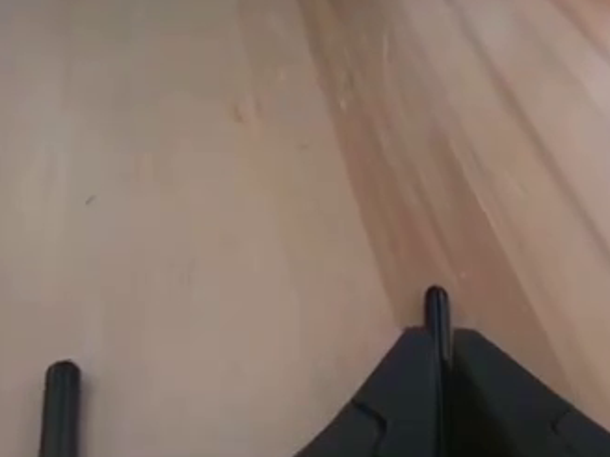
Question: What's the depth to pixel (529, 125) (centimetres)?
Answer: Approx. 16.0 centimetres.

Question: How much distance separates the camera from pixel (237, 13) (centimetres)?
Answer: Approx. 19.7 centimetres.

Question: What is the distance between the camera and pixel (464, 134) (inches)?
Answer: Approx. 6.2 inches.

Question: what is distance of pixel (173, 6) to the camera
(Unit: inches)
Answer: Approx. 7.8 inches.

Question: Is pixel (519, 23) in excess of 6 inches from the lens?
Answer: Yes.

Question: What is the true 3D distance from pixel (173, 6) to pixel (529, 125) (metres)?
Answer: Approx. 0.117 metres.

